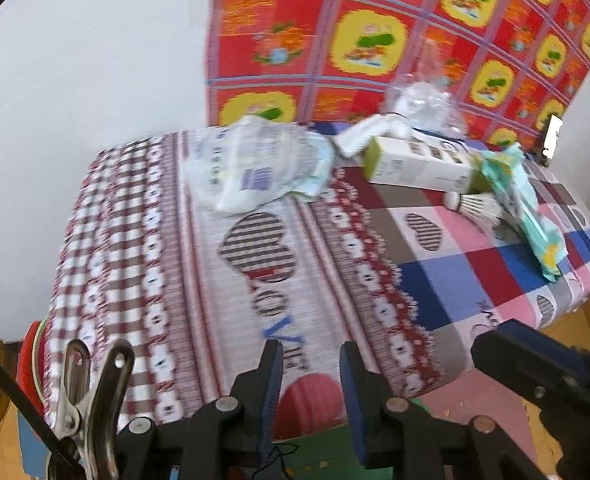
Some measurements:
- the spot at (x=520, y=94) range from camera: 17 inches.
- the spot at (x=341, y=295) range from camera: 10 inches.
- farther one between the spot at (x=318, y=203) and the spot at (x=548, y=184): The spot at (x=548, y=184).
- the spot at (x=281, y=65) depth estimate: 13 inches.
- camera-to-spot at (x=303, y=456) distance: 29 inches.
